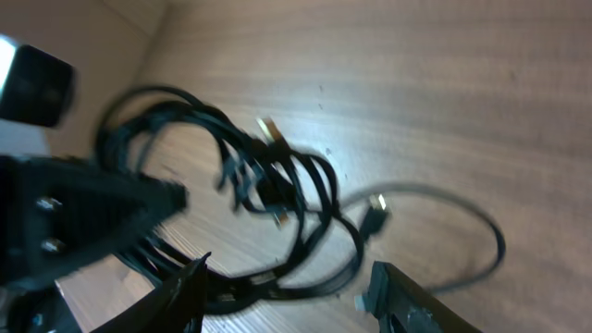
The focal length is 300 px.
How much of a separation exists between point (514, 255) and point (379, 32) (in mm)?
315

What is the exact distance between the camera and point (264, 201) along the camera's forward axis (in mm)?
200

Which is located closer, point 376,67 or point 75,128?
point 376,67

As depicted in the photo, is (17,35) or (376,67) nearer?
(376,67)

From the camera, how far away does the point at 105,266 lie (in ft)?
2.073

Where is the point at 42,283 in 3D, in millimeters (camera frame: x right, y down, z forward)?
(-122, 57, 144)

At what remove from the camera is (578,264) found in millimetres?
246

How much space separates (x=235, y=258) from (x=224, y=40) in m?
0.443

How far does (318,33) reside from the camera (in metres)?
0.480

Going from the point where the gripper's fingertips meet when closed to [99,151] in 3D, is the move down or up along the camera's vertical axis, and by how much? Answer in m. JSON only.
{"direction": "up", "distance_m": 0.043}

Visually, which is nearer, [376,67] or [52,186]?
[52,186]

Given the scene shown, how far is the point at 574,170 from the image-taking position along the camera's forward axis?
0.263m

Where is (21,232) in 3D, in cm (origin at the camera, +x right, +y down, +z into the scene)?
(-13.1, 3.2, 14.4)

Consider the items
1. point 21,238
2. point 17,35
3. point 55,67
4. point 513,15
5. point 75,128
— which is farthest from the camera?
point 75,128

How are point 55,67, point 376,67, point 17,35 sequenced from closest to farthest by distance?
point 55,67, point 376,67, point 17,35

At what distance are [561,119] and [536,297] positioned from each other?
16.3 cm

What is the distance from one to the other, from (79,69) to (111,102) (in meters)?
0.101

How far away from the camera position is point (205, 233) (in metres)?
0.494

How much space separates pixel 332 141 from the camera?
1.343 feet

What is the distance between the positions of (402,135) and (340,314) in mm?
219

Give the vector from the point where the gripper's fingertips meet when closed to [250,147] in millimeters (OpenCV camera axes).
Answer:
(-27, -46, 95)

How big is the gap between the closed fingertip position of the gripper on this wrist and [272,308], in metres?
0.331

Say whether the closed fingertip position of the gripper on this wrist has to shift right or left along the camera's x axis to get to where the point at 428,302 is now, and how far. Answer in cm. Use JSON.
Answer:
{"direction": "right", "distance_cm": 3.1}

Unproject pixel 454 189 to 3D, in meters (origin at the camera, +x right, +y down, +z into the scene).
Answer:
(0.169, 0.024, 0.311)

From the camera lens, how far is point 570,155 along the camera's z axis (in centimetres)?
26.7

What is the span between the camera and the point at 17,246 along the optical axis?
0.142 m

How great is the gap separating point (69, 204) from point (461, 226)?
0.321 metres
